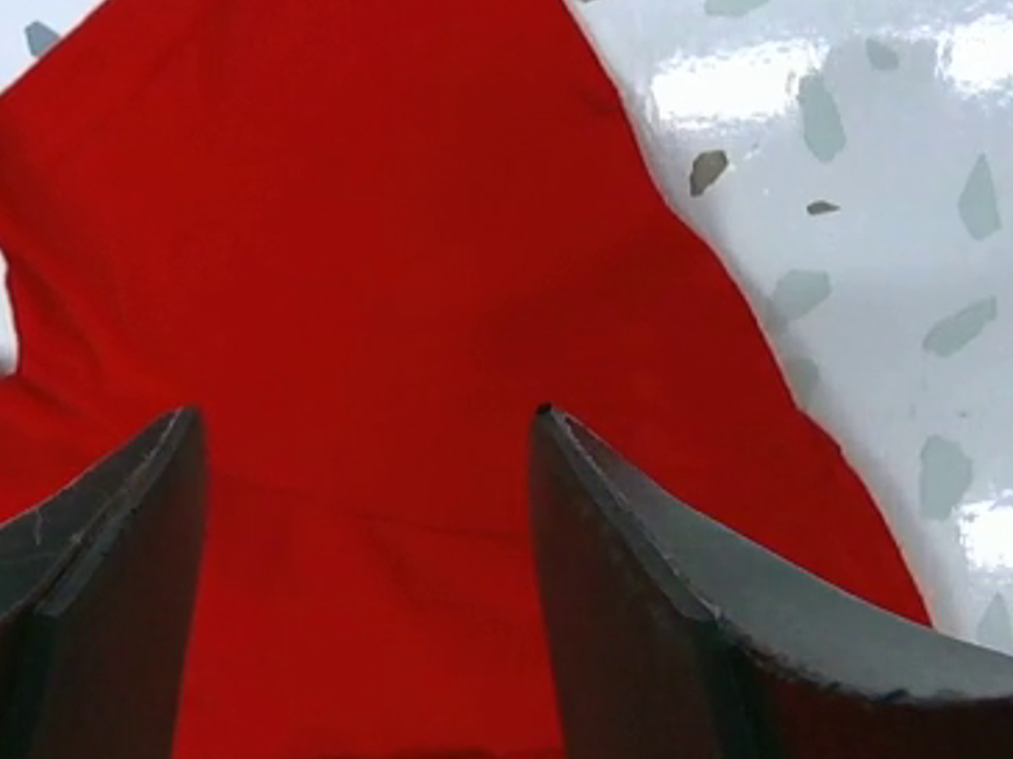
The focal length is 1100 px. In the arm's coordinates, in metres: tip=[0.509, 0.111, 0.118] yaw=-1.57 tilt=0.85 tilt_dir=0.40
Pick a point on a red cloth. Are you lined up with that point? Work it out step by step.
Red cloth: at (324, 193)
Going straight down, the gripper lands at: (551, 341)
Error right in the picture ≈ -0.054 m
Error up in the picture ≈ 0.032 m
Picture right, in the arm's axes = (cos(yaw), sin(yaw)) = (cos(-1.57), sin(-1.57)) = (0.001, -1.000)
Picture up, in the arm's axes = (-sin(yaw), cos(yaw)) = (1.000, 0.001)
Move = error right × picture right + error up × picture up = -0.054 × (0.001, -1.000) + 0.032 × (1.000, 0.001) = (0.032, 0.054) m
Target = tip + move = (0.509, 0.111) + (0.032, 0.054) = (0.541, 0.165) m
Length of the move = √(0.032² + 0.054²) = 0.063 m
Lined up (within 0.02 m)? 0.063 ≥ 0.02, so no
